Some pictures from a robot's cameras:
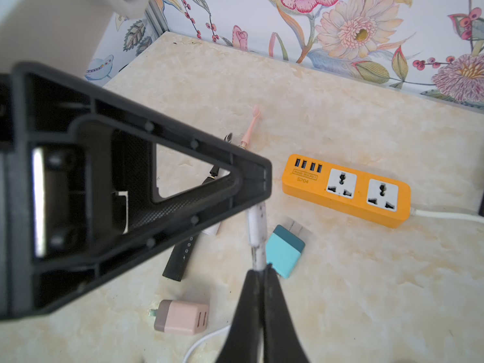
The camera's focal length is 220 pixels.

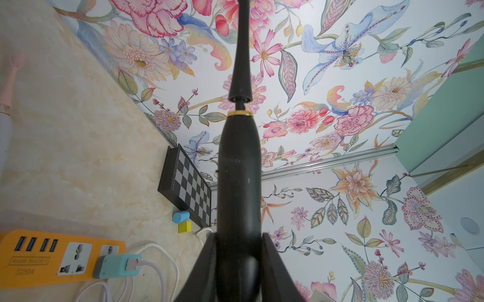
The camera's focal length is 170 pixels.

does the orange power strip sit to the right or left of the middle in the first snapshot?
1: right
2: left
1
